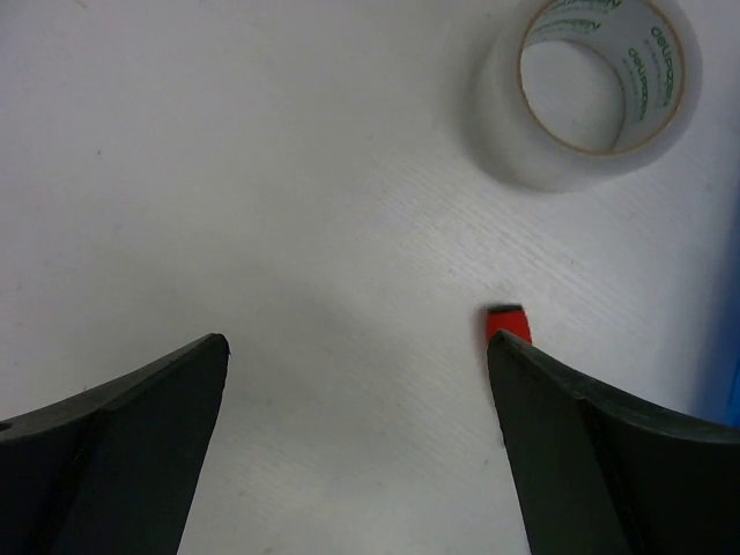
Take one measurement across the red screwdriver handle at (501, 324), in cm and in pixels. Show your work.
Actual span ~ 2.1 cm
Opposite edges: (486, 324), (527, 324)
Apparent span = 527 - 486 = 41 px
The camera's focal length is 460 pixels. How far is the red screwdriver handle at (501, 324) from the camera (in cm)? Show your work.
Distance = focal length * actual span / apparent span = 460 * 2.1 / 41 = 23.6 cm
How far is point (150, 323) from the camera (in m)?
0.244
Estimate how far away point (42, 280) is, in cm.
24.1
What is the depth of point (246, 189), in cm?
24.6
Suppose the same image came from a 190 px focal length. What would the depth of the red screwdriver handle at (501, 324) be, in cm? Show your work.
Distance = focal length * actual span / apparent span = 190 * 2.1 / 41 = 9.7 cm
